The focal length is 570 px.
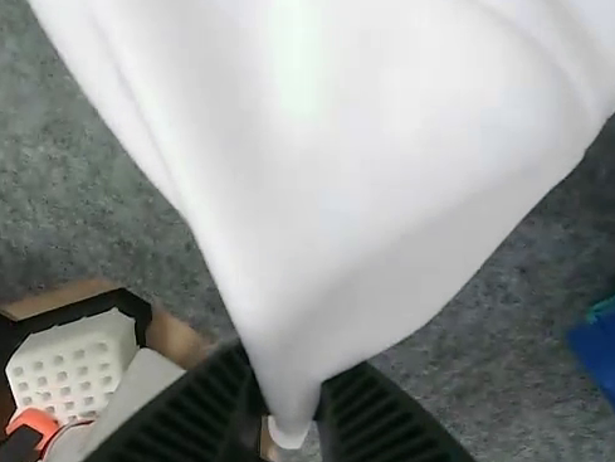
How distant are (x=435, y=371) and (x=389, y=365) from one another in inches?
0.72

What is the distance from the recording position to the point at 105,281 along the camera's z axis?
0.22m

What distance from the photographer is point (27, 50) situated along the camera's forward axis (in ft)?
0.58

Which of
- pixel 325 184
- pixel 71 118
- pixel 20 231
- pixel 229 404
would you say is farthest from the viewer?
pixel 20 231

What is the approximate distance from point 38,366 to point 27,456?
3.7 cm

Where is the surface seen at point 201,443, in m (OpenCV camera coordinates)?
(-0.017, 0.035, 0.093)

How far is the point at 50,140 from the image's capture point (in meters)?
0.19

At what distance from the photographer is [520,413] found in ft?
0.73

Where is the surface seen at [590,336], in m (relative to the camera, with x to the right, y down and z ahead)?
(0.079, 0.029, 0.155)

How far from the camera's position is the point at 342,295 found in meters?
0.14

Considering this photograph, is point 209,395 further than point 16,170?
No

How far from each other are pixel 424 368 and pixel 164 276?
10.6 cm

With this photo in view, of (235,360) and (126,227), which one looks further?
(126,227)

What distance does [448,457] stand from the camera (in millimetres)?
89

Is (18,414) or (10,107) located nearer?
(10,107)

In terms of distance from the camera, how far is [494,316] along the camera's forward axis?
201 mm

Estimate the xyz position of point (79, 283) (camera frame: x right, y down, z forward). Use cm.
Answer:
(-8.8, 2.1, 22.5)

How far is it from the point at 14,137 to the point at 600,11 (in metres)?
0.18

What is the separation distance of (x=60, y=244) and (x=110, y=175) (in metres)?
0.04

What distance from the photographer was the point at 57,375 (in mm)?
227

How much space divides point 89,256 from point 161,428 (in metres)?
0.14

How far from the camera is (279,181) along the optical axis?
13.6cm

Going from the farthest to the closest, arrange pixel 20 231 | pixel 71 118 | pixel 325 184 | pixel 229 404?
pixel 20 231, pixel 71 118, pixel 325 184, pixel 229 404
